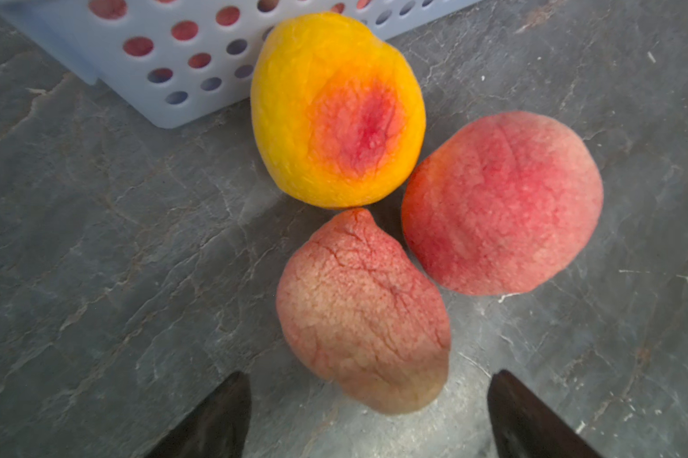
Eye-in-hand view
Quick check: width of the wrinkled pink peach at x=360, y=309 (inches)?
It's about 1.8 inches across.

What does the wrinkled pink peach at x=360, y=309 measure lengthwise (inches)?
Roughly 2.6 inches.

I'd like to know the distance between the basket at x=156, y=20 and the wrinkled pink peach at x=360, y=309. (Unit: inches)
~4.0 inches

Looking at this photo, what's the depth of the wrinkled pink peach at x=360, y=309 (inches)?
Its depth is about 3.6 inches.

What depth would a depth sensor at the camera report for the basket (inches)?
Looks like 3.5 inches.

